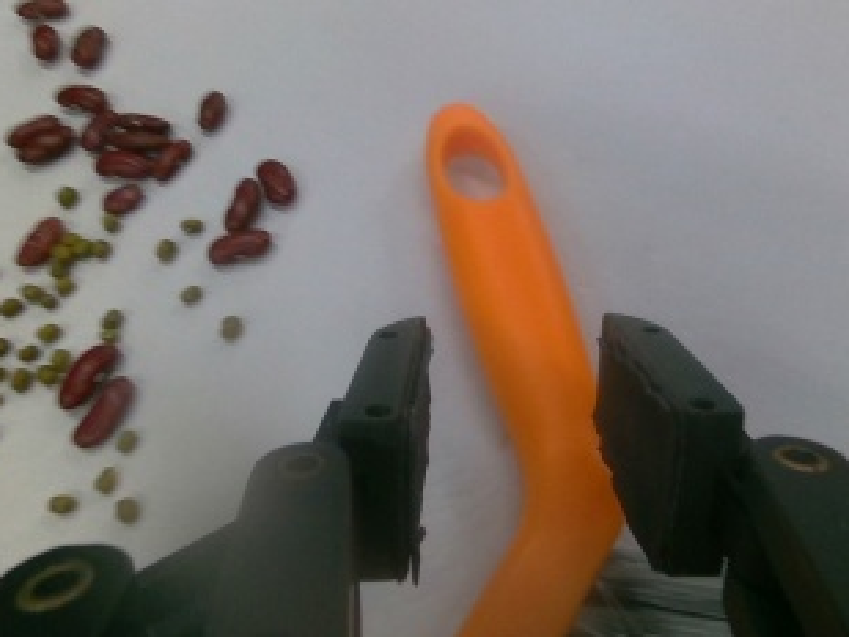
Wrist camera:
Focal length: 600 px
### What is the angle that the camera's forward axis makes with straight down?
About 27°

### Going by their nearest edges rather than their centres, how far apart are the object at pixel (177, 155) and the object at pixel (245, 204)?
About 2.2 centimetres

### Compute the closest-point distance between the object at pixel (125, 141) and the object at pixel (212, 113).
About 1.0 centimetres

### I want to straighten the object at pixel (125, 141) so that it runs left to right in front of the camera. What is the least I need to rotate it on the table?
About 5°

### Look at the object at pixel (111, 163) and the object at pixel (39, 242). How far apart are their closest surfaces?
About 1.8 centimetres

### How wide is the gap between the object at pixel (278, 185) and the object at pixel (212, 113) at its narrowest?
About 2.4 centimetres

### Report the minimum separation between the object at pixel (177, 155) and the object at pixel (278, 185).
About 2.3 centimetres

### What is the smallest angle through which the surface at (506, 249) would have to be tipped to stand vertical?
About 79°

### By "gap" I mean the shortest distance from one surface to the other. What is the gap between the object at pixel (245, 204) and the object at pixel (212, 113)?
About 2.6 centimetres

